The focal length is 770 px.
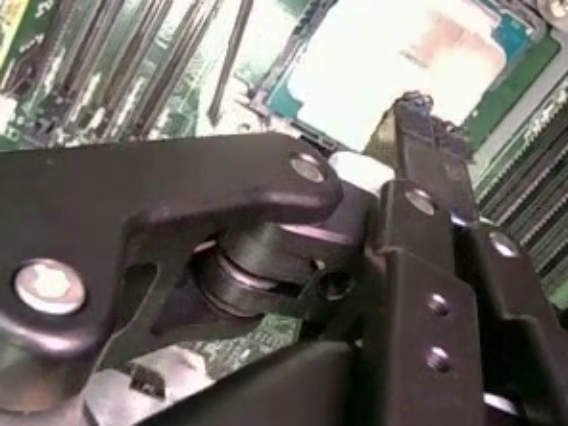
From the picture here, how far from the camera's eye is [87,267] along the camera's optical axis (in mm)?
76

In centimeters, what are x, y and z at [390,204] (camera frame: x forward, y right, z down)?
(11.4, 1.6, -0.1)

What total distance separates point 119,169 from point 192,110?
0.111 metres

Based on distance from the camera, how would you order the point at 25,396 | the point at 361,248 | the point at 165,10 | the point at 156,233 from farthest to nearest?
the point at 165,10
the point at 361,248
the point at 156,233
the point at 25,396

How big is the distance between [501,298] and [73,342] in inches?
2.44

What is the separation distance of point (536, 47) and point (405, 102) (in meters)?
0.047

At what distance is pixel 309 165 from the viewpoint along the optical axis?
115 millimetres

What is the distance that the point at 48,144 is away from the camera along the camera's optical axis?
19.7 cm

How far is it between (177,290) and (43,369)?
0.042 metres

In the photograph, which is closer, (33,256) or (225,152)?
(33,256)

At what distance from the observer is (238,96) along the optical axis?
7.75 inches

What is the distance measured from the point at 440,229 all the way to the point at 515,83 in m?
0.091

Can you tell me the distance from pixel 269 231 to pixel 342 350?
2.5 cm

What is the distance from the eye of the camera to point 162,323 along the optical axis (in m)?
0.105

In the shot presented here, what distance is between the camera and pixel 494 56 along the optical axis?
18.0cm

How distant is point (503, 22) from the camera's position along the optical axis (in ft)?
0.584

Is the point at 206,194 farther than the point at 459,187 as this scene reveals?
No

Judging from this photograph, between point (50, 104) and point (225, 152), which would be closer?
point (225, 152)

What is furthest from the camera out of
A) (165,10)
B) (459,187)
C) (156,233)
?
(165,10)

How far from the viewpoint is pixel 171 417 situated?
0.070 m

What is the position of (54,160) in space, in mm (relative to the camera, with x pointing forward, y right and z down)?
(89, -26, -6)

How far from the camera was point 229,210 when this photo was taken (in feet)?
0.327

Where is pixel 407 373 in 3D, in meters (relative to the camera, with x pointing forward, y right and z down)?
(0.077, 0.013, 0.016)
